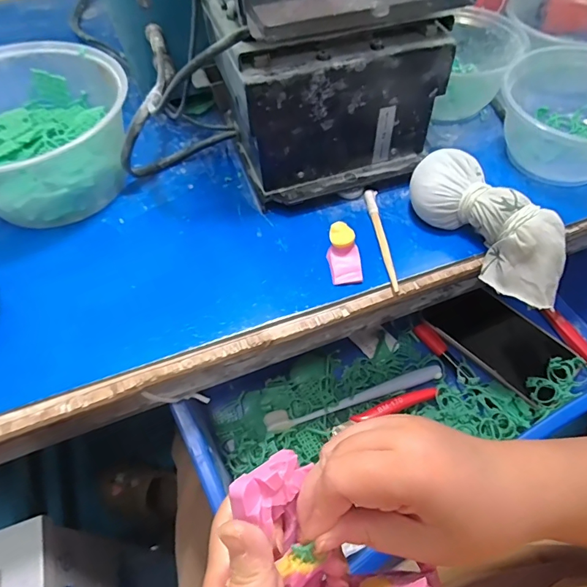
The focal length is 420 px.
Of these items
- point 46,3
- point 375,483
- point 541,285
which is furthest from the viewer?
point 46,3

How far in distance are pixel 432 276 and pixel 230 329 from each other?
0.523 feet

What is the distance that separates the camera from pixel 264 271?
33.3cm

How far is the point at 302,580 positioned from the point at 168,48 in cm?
43.2

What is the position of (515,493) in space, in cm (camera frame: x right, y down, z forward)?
(10.8, 9.7, 19.1)

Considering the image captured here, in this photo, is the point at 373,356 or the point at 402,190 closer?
the point at 402,190

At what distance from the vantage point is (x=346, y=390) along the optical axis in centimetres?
41.2

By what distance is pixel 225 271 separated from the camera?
336 mm

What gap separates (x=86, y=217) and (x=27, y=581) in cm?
30.6

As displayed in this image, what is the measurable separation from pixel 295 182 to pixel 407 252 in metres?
0.11

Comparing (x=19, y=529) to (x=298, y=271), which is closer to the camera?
(x=298, y=271)

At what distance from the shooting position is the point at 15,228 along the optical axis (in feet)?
1.22

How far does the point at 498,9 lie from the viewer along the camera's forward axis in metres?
0.45

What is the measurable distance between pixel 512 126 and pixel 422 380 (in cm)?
24.9

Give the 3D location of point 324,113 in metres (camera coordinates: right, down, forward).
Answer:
(0.024, -0.130, 0.318)

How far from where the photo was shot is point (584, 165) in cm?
36.1

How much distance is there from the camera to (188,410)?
0.34 m

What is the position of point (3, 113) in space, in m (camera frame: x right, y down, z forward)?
(-0.253, -0.157, 0.408)

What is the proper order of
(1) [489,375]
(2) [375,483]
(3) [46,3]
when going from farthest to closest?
(3) [46,3], (1) [489,375], (2) [375,483]

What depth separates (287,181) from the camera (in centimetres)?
36.2

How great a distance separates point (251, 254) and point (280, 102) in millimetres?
110

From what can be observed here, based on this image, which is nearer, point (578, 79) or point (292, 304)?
point (292, 304)

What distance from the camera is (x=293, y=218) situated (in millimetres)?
365
